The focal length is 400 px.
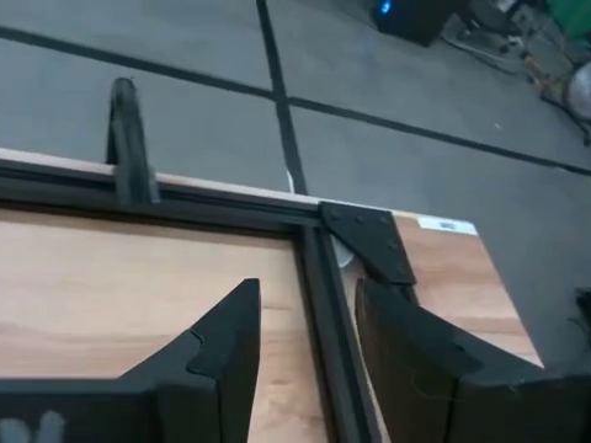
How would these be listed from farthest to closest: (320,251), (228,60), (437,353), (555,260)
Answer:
(555,260) → (228,60) → (320,251) → (437,353)

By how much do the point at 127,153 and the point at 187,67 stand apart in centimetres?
168.7

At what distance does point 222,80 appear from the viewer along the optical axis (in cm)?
178.8

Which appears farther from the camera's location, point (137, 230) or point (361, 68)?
point (361, 68)

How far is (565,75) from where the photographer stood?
352.9cm

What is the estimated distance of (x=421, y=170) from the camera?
6.620 ft

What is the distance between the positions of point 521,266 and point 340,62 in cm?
145.2

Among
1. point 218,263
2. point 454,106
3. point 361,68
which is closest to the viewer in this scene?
point 218,263

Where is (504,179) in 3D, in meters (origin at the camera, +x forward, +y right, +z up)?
(2.318, 1.169, 0.239)

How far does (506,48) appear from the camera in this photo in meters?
3.661

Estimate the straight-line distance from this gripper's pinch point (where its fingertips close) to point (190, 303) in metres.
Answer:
0.132

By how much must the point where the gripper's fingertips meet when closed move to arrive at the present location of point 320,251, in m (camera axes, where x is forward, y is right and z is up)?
(0.156, 0.013, -0.001)

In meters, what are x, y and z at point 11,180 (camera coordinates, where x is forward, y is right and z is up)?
(0.201, -0.150, 0.022)

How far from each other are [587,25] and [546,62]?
1050 mm

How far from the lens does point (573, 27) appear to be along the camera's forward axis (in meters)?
4.274

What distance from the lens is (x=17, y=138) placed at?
3.885 ft

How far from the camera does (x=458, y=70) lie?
9.902 ft

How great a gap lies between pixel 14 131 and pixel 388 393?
1469 millimetres

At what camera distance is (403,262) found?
11.09 inches

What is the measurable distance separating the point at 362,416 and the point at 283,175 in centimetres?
140.1

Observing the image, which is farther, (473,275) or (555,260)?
(555,260)

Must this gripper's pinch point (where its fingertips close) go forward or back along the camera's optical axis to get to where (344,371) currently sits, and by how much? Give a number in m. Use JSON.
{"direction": "forward", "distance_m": 0.111}

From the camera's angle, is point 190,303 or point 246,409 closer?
point 246,409

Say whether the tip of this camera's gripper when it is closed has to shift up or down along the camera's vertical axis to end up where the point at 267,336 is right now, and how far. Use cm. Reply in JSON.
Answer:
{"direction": "down", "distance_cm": 4.7}

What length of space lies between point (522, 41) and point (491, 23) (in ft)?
1.743

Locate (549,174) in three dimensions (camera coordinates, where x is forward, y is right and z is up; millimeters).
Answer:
(2601, 1591, 297)

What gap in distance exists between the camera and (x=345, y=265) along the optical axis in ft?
0.872
